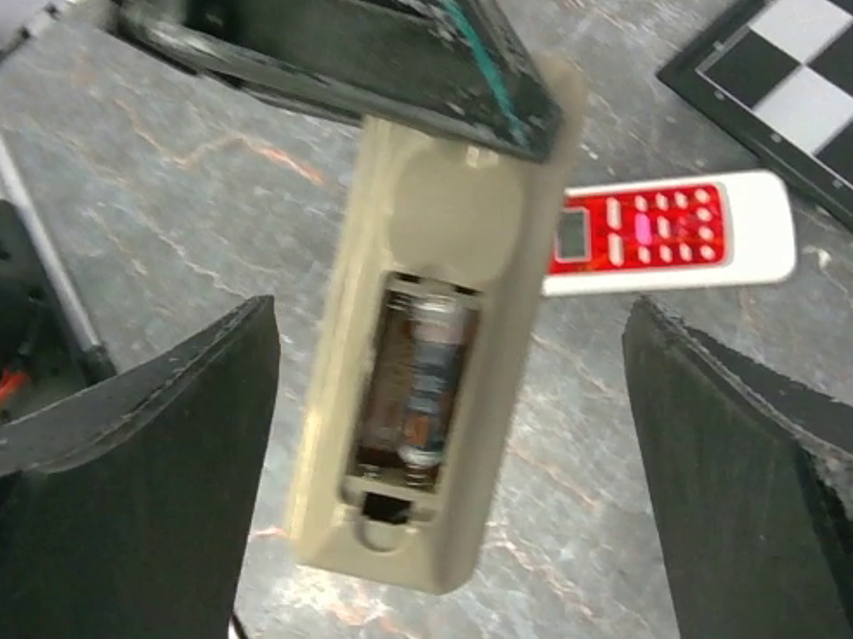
Is the red-and-white remote near (685,232) at a distance of less than 0.11m from the tips of the gripper fingers? Yes or no? -> no
